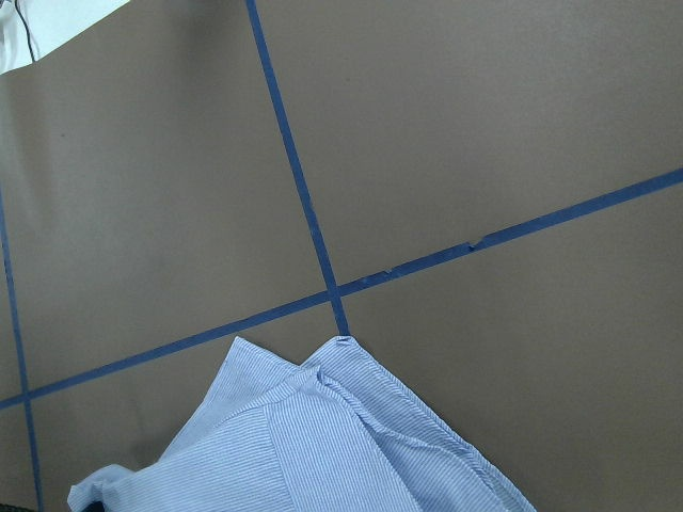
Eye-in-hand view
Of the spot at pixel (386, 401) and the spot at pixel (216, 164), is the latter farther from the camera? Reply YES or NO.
YES
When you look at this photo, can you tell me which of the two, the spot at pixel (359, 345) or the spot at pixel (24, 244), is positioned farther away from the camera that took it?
spot at pixel (24, 244)
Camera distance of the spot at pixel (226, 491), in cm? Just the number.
42.4
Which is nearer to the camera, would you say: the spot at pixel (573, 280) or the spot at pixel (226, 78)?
spot at pixel (573, 280)
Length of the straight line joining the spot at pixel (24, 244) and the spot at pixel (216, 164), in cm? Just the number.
28.2
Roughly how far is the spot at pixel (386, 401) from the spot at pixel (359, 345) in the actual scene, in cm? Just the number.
5.4
